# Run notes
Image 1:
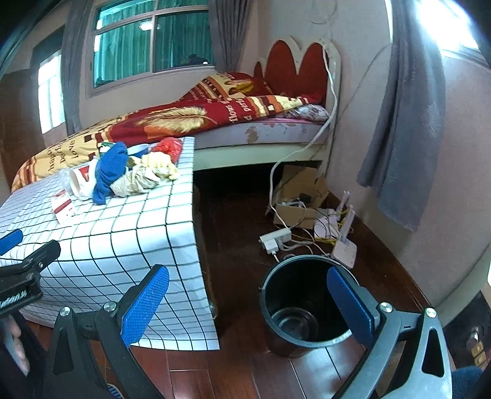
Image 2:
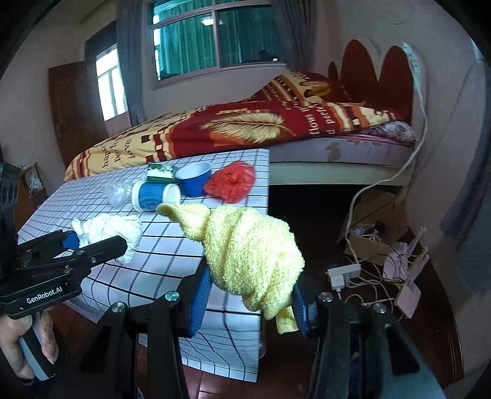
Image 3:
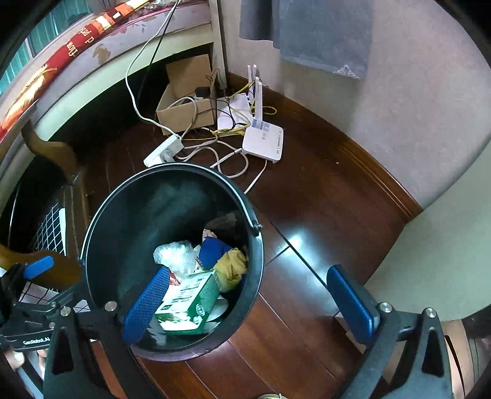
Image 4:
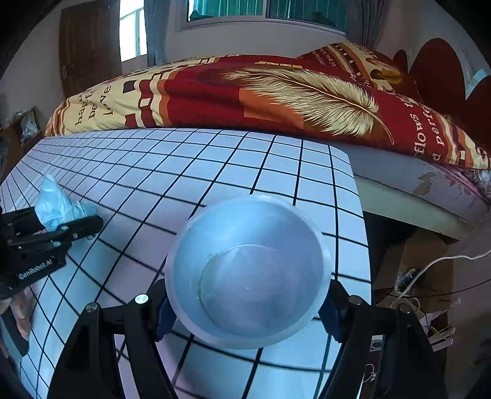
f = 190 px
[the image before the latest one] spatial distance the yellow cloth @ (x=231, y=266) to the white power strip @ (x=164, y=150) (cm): 40.1
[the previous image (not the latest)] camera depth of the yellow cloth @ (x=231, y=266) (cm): 31.1
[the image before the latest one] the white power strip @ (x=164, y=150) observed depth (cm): 50.3
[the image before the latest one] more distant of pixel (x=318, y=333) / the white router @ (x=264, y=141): white router @ (x=264, y=141)
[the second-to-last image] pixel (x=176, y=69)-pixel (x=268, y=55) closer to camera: pixel (x=268, y=55)
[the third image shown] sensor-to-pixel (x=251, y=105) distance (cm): 61.5
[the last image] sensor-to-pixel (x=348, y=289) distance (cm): 12.5
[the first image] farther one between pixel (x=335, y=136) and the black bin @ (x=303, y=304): pixel (x=335, y=136)
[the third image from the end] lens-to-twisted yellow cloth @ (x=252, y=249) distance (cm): 8.9
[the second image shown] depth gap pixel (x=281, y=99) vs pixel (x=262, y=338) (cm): 80.9
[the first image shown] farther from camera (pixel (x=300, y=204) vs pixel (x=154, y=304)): pixel (x=300, y=204)
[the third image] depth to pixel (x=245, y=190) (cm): 48.0
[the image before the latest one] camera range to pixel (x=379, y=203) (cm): 44.0
